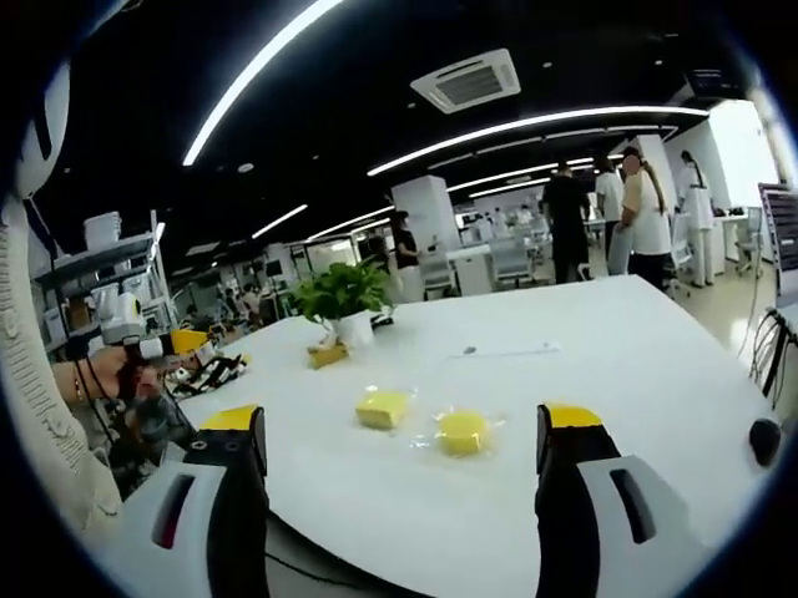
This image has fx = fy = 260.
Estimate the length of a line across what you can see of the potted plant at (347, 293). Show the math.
Actual size ≈ 29.3 cm
Edge pixels: (325, 327), (369, 262)
Apparent size = √((369 - 325)² + (327 - 262)²) = 78 px
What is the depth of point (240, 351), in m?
1.30
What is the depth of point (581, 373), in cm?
43.1
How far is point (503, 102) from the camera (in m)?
2.77
